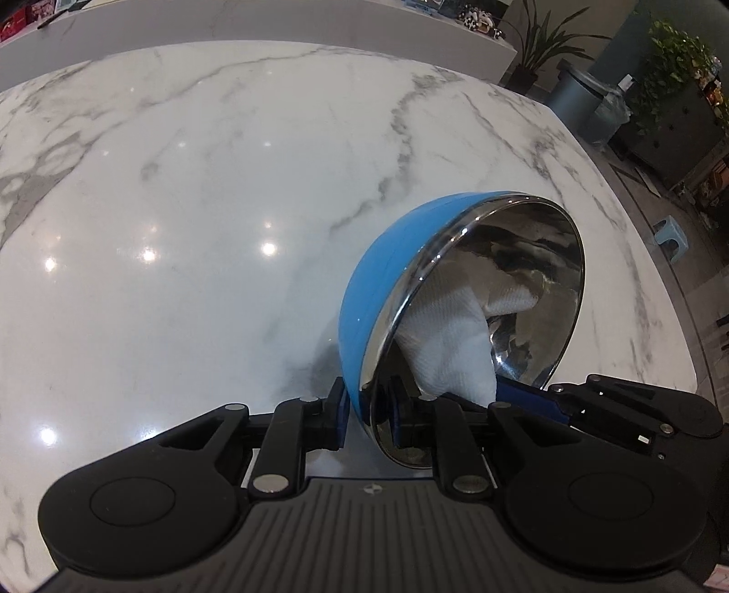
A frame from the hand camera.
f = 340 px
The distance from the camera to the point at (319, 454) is 0.16 m.
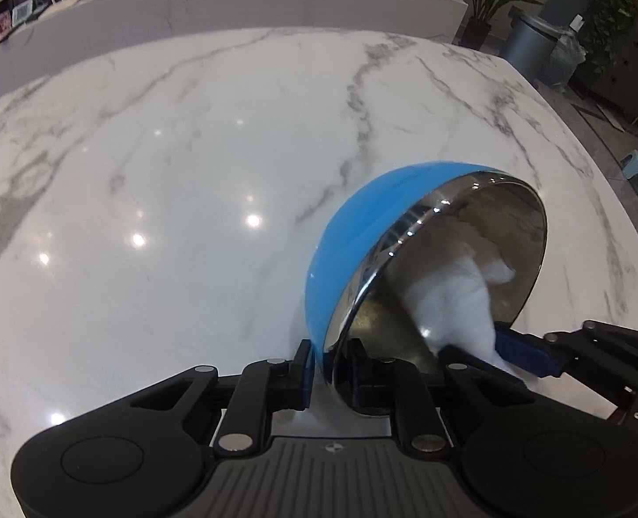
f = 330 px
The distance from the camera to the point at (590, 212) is 0.30 m.
